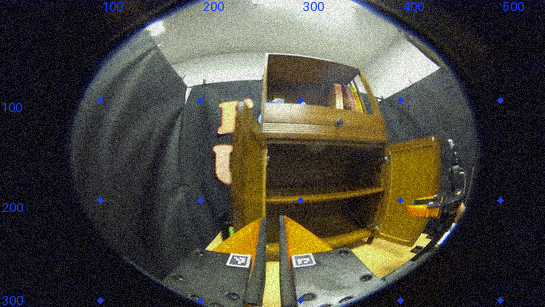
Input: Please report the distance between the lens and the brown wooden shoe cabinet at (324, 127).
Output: around 0.466 metres
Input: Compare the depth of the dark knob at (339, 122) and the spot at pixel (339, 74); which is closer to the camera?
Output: the dark knob at (339, 122)
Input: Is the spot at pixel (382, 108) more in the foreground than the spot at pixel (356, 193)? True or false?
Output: false
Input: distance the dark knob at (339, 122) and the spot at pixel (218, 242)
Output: around 0.910 metres
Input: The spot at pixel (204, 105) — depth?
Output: around 0.990 metres
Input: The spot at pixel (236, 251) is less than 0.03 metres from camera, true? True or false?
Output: false
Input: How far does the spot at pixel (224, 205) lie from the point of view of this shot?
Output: around 0.946 metres
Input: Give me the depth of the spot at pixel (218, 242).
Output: around 0.591 metres
